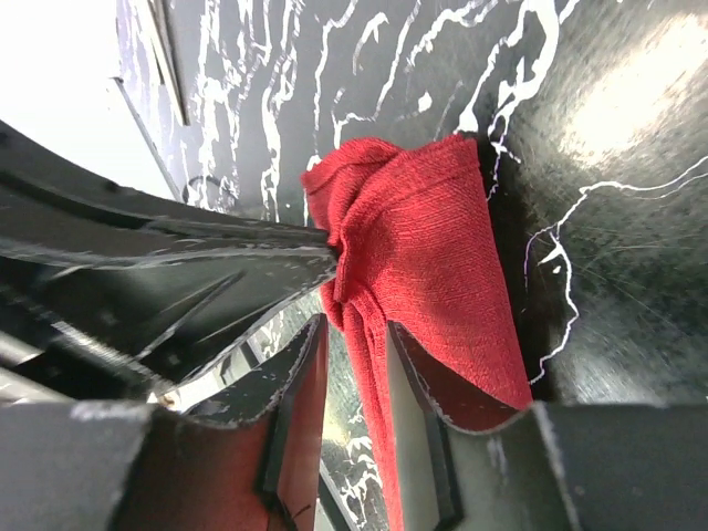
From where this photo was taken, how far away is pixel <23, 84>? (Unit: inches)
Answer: I'd estimate 20.0 inches.
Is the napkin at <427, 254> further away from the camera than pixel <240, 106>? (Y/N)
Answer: N
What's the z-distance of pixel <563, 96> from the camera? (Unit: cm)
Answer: About 11.8 centimetres.
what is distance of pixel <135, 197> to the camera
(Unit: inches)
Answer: It's 5.9 inches away.
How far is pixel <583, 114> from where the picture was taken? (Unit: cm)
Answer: I'd say 11.6 centimetres.
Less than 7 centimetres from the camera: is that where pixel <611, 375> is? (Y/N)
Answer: N
